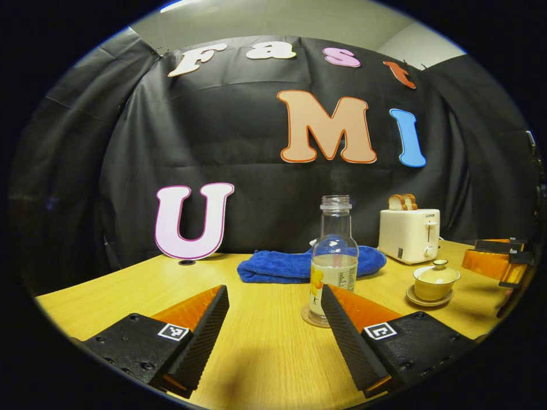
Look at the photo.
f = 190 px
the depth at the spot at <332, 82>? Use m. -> 0.553
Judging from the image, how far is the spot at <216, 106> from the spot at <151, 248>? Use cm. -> 60.5
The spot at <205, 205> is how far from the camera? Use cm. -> 56.0
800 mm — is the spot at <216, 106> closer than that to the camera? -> yep
